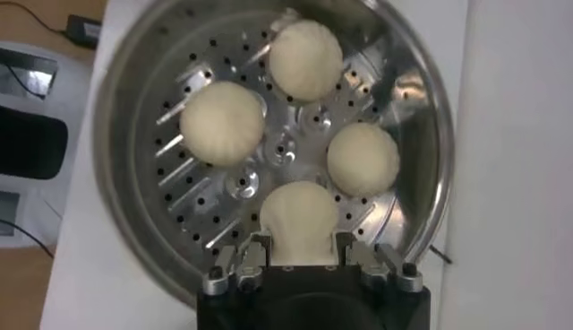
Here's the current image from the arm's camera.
> Which is closer: the spot at pixel (109, 174), the spot at pixel (242, 192)?
spot at pixel (109, 174)
> I want the one farther from the camera, the spot at pixel (406, 67) or the spot at pixel (75, 292).
spot at pixel (75, 292)
> The spot at pixel (507, 87) is further than the spot at pixel (76, 247) by how much? Answer in centimetres. Leave out the unit.
9.8
> How far is the spot at pixel (317, 112) from where the picture was taken? Answer in centimetres. Leave out the unit.
30.5
> What distance separates the spot at pixel (406, 67) from the spot at pixel (109, 174)? Answer in centimetres. Leave out the unit.
27.3
